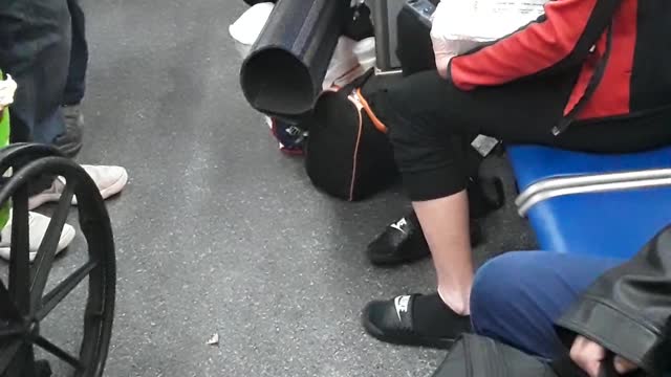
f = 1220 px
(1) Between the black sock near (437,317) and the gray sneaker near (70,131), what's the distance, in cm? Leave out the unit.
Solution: 129.3
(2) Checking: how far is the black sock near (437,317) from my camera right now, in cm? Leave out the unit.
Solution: 280.8
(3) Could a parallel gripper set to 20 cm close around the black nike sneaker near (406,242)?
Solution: yes
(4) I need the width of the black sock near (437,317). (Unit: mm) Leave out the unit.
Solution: 81
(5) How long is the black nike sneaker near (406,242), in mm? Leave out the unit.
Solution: 286
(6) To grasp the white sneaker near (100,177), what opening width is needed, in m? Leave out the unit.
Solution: 0.105
